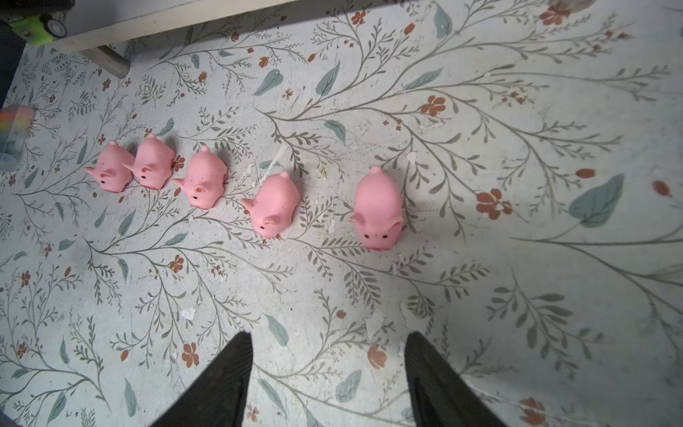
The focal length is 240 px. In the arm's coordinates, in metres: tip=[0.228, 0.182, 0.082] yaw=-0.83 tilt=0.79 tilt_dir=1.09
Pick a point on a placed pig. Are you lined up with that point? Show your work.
Placed pig: pixel (150, 168)
Going straight down, the gripper lands at: (362, 316)
Gap right in the image: about -0.192 m
Gap up in the image: about 0.119 m
Image right, in the arm's axes = (cos(yaw), sin(yaw)) = (cos(-0.83), sin(-0.83)) = (0.675, -0.738)
Image up, in the arm's axes = (-sin(yaw), cos(yaw)) = (0.738, 0.675)
Move = gap right * image right + gap up * image up = -0.192 * (0.675, -0.738) + 0.119 * (0.738, 0.675) = (-0.042, 0.222) m
Goal = tip + move = (0.228, 0.182) + (-0.042, 0.222) = (0.186, 0.404) m
Distance to move = sqrt((-0.042)^2 + 0.222^2) = 0.226 m
Lined up (within 0.02 m)? 0.226 >= 0.02, so no
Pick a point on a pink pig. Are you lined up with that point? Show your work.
Pink pig: pixel (271, 208)
Going straight down, the gripper lands at: (362, 316)
Gap right in the image: about -0.058 m
Gap up in the image: about 0.070 m
Image right, in the arm's axes = (cos(yaw), sin(yaw)) = (cos(-0.83), sin(-0.83)) = (0.675, -0.738)
Image up, in the arm's axes = (-sin(yaw), cos(yaw)) = (0.738, 0.675)
Move = gap right * image right + gap up * image up = -0.058 * (0.675, -0.738) + 0.070 * (0.738, 0.675) = (0.013, 0.090) m
Goal = tip + move = (0.228, 0.182) + (0.013, 0.090) = (0.241, 0.272) m
Distance to move = sqrt(0.013^2 + 0.090^2) = 0.091 m
Lined up (within 0.02 m)? 0.091 >= 0.02, so no
